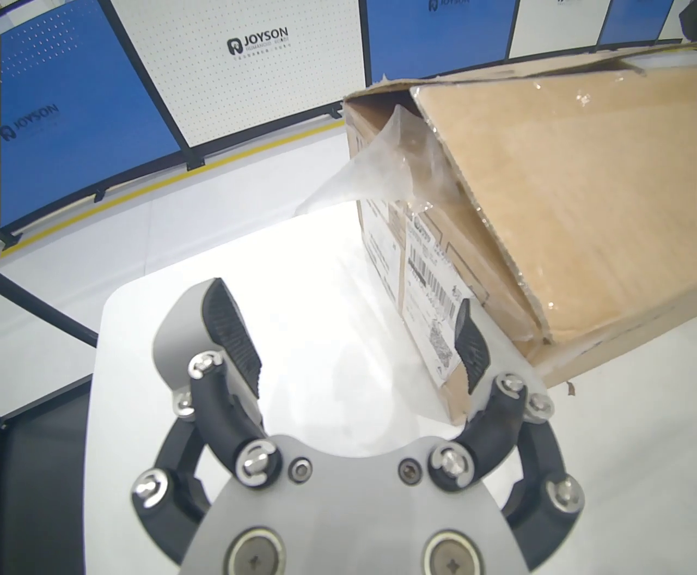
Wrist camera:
1. I want to know how far the surface at (186,396) is from the camera. Spell it out.
Eight centimetres
2. What's the depth to the surface at (89,518)? Spell it out.
Nineteen centimetres
3. What depth would a depth sensor at the camera report for the surface at (257,273)? Spell it out.
Thirty-three centimetres
4. Find the depth of the surface at (403,313). Spell it out.
Twenty-five centimetres
5. How far is the surface at (186,396) to the surface at (257,273)? Spell it out.
Twenty-six centimetres
6. Now determine: the surface at (316,366) or the surface at (122,205), which is farther from the camera?
The surface at (122,205)
7. camera to the surface at (316,6) distance pls
Spell it out.
One hundred fifty-seven centimetres
8. How distant is the surface at (89,518) from the surface at (316,6)? Spell it out.
Two hundred forty-six centimetres
